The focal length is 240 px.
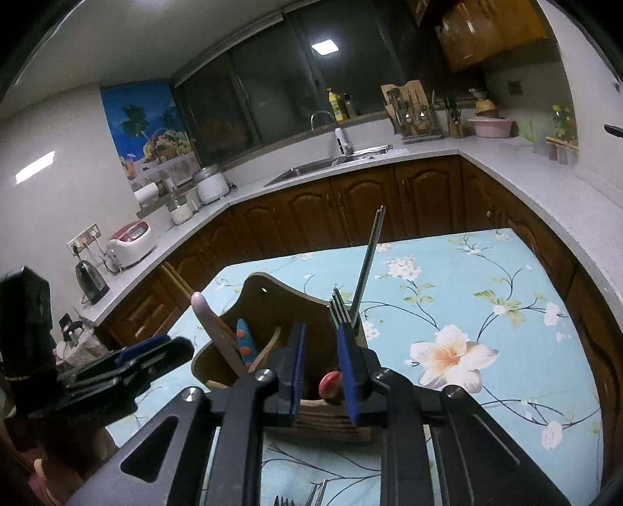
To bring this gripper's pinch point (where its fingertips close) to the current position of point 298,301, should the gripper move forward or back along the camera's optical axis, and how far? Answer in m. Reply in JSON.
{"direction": "forward", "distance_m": 0.058}

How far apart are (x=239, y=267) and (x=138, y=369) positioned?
0.55m

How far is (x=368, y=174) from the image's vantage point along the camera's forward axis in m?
1.16

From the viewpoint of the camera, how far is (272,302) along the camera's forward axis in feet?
0.64

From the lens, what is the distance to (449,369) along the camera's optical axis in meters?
0.24

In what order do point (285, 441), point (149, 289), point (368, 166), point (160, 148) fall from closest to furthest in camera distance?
point (285, 441) < point (149, 289) < point (368, 166) < point (160, 148)

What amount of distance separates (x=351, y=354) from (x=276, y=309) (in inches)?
4.52

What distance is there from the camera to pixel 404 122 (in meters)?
1.22

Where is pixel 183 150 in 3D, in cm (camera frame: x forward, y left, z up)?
(185.7, 127.5, 111.5)

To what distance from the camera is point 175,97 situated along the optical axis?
1644 millimetres

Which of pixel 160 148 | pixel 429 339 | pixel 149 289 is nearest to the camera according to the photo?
pixel 429 339

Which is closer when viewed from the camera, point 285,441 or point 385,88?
point 285,441

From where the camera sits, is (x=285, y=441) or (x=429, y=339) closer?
(x=285, y=441)

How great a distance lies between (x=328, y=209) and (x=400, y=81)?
115.5 centimetres

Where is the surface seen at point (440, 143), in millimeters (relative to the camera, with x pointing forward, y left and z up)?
(1114, -715, 707)

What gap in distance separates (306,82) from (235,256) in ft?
4.83

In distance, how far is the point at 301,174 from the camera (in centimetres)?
140.8

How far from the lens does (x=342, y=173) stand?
47.28 inches

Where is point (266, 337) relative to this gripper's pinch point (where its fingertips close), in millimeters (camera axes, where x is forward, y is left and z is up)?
(89, 48, -31)

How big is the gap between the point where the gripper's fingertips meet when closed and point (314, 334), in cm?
7.4

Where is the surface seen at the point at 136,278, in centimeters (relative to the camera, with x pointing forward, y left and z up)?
(86.9, 81.9, -5.6)

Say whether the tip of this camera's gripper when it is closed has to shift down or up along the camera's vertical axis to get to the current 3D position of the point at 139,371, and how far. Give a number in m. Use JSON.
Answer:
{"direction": "down", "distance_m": 0.029}

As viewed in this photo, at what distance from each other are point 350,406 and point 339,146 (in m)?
1.80

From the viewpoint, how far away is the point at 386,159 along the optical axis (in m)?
1.08

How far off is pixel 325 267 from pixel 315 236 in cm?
97.7

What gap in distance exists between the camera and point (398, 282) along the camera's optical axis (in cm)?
39.3
